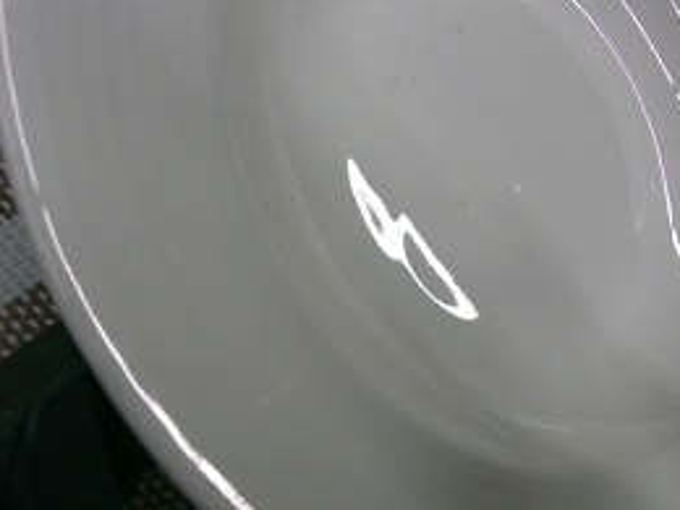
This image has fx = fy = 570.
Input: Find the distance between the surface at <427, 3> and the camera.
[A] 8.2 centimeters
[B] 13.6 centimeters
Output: [B] 13.6 centimeters
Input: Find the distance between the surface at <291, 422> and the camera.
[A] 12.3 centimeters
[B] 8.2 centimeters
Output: [B] 8.2 centimeters
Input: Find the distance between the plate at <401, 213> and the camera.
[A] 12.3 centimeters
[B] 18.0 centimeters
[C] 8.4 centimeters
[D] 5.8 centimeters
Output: [A] 12.3 centimeters
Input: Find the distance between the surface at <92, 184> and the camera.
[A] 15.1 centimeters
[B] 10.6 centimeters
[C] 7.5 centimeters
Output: [C] 7.5 centimeters
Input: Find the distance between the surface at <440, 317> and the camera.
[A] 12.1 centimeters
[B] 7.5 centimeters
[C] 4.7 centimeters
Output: [A] 12.1 centimeters
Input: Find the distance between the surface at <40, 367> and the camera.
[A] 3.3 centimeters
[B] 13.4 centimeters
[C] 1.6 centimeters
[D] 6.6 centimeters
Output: [D] 6.6 centimeters
